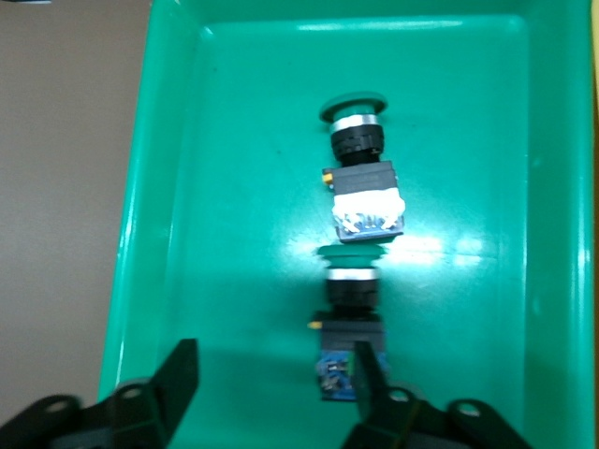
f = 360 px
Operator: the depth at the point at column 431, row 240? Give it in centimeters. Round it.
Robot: 21cm
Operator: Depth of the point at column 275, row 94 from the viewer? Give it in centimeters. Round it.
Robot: 23cm
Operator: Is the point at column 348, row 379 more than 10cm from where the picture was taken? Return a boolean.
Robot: True
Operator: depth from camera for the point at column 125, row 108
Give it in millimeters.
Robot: 251mm
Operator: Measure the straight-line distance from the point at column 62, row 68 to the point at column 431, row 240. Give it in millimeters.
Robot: 285mm
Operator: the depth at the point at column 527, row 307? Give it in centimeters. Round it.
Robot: 20cm
